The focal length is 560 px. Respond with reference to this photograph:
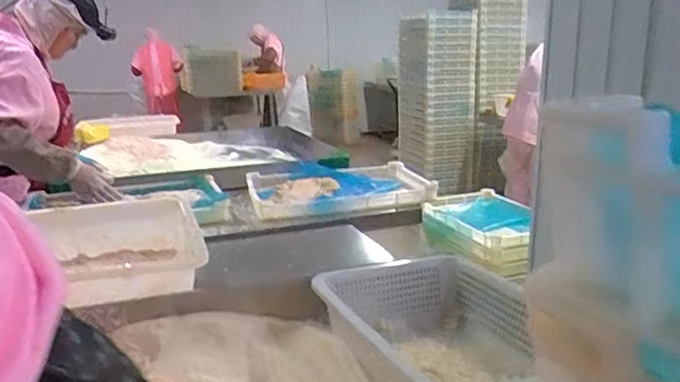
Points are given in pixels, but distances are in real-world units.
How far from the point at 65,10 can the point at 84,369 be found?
6.093 ft

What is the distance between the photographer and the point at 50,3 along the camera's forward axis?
6.045ft

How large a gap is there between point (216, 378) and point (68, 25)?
158.8 centimetres

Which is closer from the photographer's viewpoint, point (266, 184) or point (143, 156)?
point (266, 184)

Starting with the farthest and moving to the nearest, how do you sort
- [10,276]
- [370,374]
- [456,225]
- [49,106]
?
1. [456,225]
2. [49,106]
3. [370,374]
4. [10,276]

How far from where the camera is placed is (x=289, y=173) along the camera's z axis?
2.013 m

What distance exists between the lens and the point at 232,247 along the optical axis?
1288 millimetres

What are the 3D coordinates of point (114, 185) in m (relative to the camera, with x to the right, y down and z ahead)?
(-0.729, -0.016, 1.802)

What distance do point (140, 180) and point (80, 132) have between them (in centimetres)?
96.6

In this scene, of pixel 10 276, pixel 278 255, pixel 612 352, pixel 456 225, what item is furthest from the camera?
pixel 456 225

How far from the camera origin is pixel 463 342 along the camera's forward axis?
815mm

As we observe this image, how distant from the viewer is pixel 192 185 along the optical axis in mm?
1913

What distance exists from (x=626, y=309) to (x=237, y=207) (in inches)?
69.27

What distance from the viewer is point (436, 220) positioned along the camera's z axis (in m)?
2.346

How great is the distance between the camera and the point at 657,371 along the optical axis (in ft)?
0.484

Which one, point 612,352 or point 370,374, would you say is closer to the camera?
point 612,352

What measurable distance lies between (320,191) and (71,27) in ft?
3.288

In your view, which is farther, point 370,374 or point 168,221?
point 168,221

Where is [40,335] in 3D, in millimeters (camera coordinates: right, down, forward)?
(-145, 70, 271)

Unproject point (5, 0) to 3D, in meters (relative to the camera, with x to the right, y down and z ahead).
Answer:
(-1.137, -0.649, 1.898)

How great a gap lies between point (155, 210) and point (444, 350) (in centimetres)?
67.7

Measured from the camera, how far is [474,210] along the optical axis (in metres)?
2.488

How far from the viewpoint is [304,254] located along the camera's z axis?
1294 millimetres
